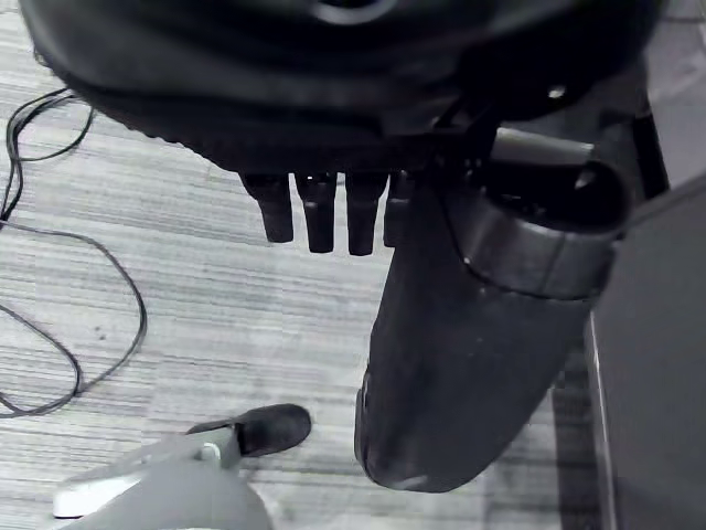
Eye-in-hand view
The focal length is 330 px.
Depth check: which is nearer the camera, the spot at (608, 459) or the spot at (312, 123)?
Answer:
The spot at (312, 123).
I'm wondering how far the spot at (271, 318) is from the spot at (432, 266). Measure in millimetres.
Answer:
588 millimeters.
Distance of the spot at (271, 318) from the lens? Measure in millimetres.
Answer:
612 millimeters.
